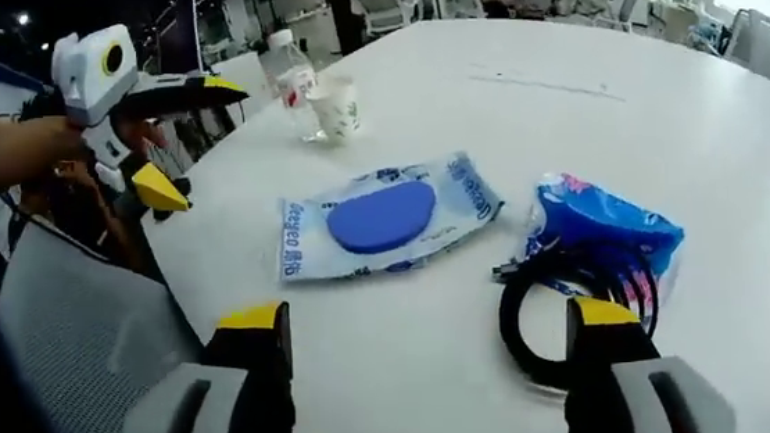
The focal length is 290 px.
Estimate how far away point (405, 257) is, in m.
0.24
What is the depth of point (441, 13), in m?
3.33
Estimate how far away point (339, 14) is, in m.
3.22
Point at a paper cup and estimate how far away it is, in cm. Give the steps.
Pixel: (332, 97)
Opposite edges: (318, 117), (356, 98)
Apparent span = √((356 − 318)² + (117 − 98)²) = 42 px
True span ≈ 5.8 cm
Depth = focal length × true span ÷ apparent span = 290 × 5.8 ÷ 42 = 40.0 cm
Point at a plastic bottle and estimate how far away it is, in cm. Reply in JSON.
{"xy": [292, 72], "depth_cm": 37.6}
